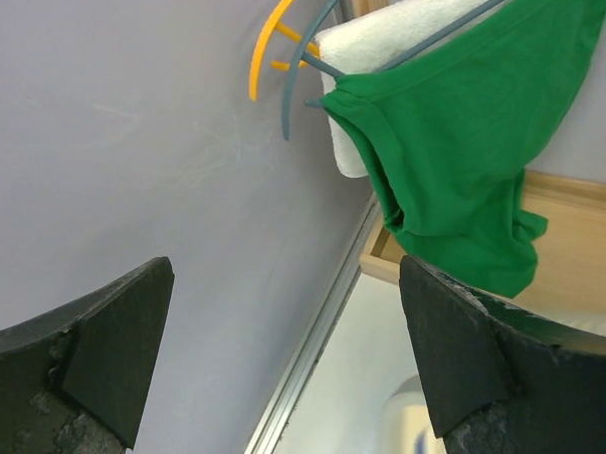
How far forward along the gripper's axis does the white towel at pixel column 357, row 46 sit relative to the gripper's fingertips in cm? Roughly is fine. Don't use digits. twenty-three centimetres
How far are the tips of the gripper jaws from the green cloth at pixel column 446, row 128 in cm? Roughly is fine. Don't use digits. thirty centimetres
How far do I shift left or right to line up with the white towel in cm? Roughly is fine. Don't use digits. six centimetres to the right
